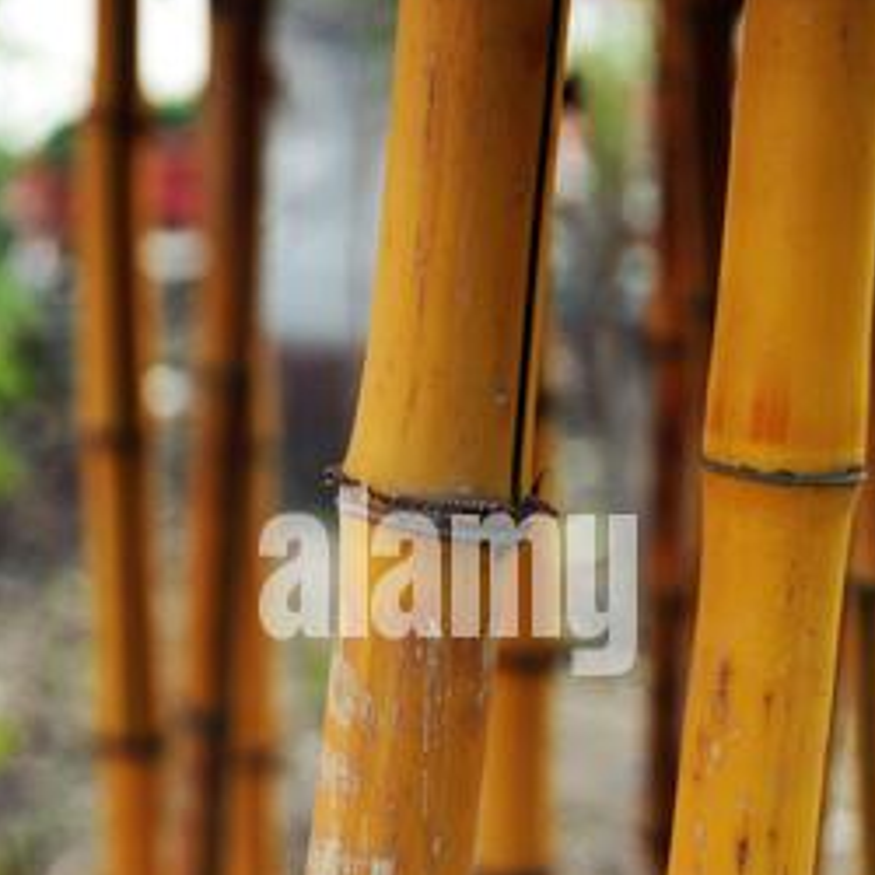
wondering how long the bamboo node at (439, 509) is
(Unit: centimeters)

I make the bamboo node at (439, 509) about 8.8 cm.

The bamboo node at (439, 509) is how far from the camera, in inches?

Estimated at 48.4 in.

